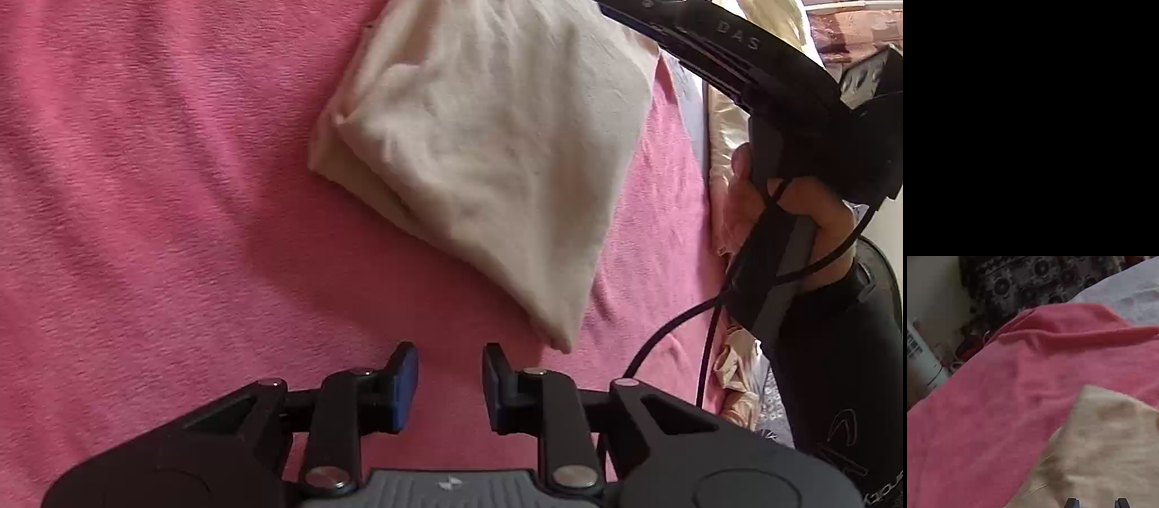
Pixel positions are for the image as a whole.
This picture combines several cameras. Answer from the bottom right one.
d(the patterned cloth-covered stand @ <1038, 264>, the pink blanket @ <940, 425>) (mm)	1082
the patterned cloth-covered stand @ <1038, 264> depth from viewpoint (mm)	1256
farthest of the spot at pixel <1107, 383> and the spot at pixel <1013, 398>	spot at pixel <1013, 398>
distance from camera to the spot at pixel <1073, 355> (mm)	355
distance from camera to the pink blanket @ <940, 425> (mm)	368
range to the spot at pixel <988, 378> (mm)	397
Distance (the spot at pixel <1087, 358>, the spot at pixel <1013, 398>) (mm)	100
